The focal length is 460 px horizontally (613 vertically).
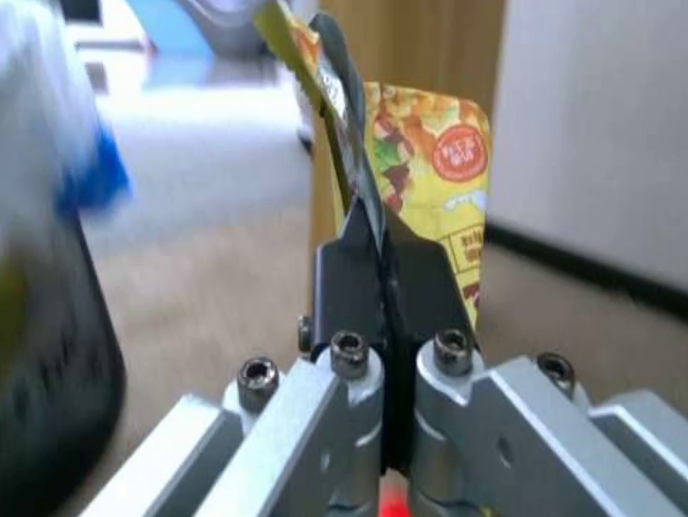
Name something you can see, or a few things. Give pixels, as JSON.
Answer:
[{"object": "yellow snack wrapper", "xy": [428, 178]}]

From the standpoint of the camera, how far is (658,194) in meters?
0.842

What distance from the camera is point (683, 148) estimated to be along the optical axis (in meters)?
0.803

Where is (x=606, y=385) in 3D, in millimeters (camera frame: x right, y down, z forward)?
(344, 124, 611)

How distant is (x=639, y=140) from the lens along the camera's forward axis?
2.770 feet

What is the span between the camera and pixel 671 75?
794mm

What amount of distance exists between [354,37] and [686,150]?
0.645 m

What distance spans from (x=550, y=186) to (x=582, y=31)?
9.26 inches

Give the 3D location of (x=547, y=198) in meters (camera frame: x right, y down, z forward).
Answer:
(0.434, -0.098, 0.980)

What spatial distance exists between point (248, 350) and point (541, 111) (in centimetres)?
71.5

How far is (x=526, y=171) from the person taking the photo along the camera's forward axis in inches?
39.40

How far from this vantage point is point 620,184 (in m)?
0.879

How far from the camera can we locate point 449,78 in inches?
28.18

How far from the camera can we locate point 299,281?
77.8 cm
